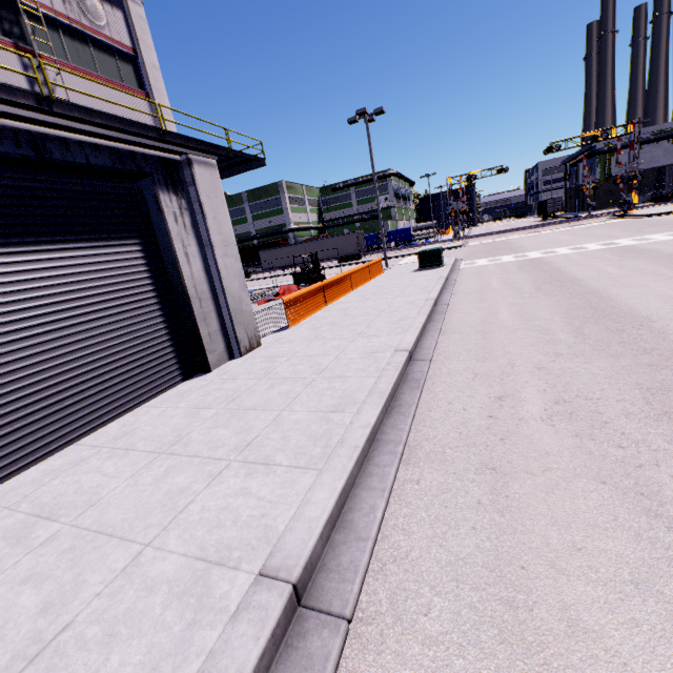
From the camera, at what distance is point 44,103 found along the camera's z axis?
9445 millimetres

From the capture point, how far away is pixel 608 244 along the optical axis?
59.6ft

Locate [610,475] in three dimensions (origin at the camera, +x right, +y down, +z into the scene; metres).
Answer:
(2.66, 1.35, 3.27)

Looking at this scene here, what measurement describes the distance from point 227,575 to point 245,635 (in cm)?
55

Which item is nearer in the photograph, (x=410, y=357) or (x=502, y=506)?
(x=502, y=506)

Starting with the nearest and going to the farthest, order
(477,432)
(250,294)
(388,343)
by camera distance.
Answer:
1. (477,432)
2. (388,343)
3. (250,294)

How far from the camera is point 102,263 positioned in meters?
6.17

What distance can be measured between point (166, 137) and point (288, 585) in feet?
51.6

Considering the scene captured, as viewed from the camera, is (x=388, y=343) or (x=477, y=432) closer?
(x=477, y=432)

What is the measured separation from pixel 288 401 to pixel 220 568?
300 centimetres

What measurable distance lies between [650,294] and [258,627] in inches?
428

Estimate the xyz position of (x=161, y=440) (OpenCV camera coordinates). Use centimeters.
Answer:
(-266, 158, 512)

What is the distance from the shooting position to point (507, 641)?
2152mm

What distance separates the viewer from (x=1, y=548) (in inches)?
136

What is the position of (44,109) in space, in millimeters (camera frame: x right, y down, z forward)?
(-8204, -6371, 9461)

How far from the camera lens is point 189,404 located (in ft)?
20.7

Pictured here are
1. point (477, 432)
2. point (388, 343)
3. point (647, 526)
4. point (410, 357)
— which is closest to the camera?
point (647, 526)

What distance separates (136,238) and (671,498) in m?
8.67

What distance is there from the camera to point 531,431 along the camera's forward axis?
4.14 metres

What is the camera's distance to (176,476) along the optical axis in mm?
4113

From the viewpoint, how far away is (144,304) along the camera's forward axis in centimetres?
689

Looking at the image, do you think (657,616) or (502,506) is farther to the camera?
(502,506)

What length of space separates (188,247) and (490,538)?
767cm
